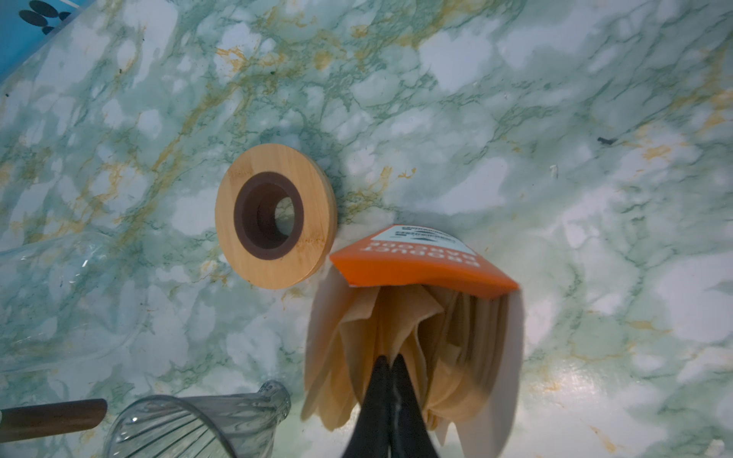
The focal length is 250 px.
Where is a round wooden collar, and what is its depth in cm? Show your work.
Position in the image: (271, 174)
Edge pixels: (275, 144), (275, 288)
Apparent span = 288 - 144 = 144 px
Physical span ≈ 9.9 cm
Depth = focal length · physical span / apparent span = 250 · 9.9 / 144 = 17.2 cm
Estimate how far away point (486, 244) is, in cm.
17.2
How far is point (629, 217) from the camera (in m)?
0.152
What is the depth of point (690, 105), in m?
0.143
